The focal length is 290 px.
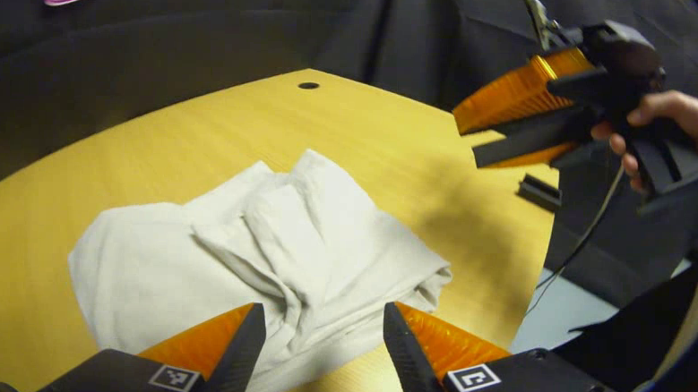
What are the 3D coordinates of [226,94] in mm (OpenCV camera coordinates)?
(-276, -260, 569)

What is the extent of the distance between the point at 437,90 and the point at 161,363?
1.08 m

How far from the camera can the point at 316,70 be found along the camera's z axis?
78.8 cm

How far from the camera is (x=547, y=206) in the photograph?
0.37 metres

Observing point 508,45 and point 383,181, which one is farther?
point 508,45

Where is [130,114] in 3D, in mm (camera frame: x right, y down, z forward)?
(-445, -185, 439)

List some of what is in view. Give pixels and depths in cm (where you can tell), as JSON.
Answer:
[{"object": "small dark block", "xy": [541, 191], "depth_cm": 38.7}, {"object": "white trousers", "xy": [254, 256]}, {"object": "wooden table", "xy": [155, 139], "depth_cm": 40.6}]

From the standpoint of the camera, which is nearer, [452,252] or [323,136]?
[452,252]

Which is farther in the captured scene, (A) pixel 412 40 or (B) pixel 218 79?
(A) pixel 412 40

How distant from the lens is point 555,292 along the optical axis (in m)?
0.94

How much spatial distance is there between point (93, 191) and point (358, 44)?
89.4 centimetres

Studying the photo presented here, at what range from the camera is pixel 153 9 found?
302 mm

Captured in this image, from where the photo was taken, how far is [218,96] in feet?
1.84

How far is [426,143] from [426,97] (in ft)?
1.87

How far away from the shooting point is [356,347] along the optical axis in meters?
0.19

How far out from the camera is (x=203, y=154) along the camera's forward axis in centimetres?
38.6

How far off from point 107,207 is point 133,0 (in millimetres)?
387

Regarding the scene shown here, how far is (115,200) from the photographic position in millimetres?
284
